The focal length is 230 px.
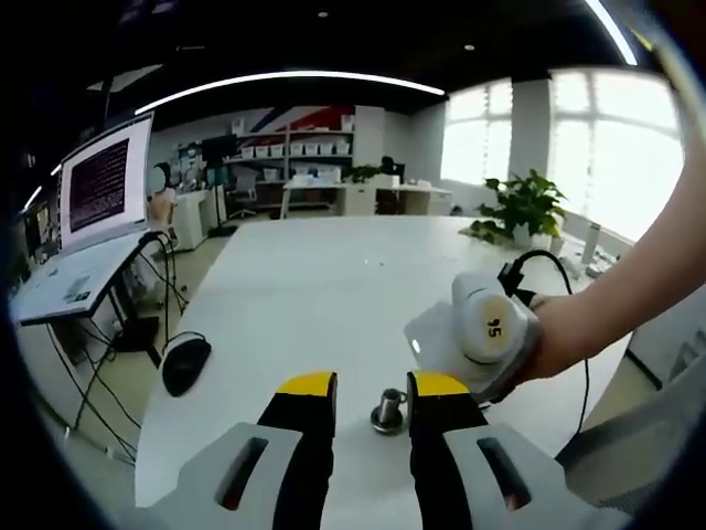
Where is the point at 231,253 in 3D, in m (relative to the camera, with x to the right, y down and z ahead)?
(-0.445, -0.050, 0.661)

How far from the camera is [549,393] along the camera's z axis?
237 millimetres

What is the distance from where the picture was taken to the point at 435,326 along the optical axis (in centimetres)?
13.6

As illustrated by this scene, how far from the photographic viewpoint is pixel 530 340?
0.391 ft

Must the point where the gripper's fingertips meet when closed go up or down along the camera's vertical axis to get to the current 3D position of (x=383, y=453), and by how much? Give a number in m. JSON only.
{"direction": "down", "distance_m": 0.147}

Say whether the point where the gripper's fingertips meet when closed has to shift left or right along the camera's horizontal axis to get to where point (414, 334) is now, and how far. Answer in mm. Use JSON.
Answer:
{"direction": "right", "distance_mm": 33}

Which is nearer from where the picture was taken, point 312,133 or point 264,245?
point 264,245

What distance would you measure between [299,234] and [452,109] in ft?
14.287

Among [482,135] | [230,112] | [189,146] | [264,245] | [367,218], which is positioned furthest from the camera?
[230,112]

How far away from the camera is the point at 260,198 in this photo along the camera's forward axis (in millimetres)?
4606

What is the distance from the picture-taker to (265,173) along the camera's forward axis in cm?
459.1

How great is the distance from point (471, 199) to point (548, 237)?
2.851m

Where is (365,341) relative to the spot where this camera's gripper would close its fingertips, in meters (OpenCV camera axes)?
(-0.003, 0.065, 0.236)

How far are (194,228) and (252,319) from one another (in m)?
3.332

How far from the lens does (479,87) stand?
268.6cm

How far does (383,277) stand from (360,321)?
18.2 cm

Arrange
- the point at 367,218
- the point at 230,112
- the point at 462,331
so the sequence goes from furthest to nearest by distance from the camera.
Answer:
the point at 230,112 → the point at 367,218 → the point at 462,331

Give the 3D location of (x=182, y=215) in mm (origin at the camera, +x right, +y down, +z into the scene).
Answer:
(-2548, -723, 2382)

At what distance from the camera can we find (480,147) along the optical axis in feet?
10.016

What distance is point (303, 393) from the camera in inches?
3.29

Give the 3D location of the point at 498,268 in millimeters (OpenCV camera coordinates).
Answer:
(396, 0, 642)

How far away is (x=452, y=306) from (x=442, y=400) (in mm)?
55

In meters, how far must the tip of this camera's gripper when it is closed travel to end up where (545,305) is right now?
0.141

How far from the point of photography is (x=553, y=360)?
12.4 cm

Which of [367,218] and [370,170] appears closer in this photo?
[367,218]

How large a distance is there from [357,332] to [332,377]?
0.947 ft

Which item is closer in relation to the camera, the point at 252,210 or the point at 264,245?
the point at 264,245
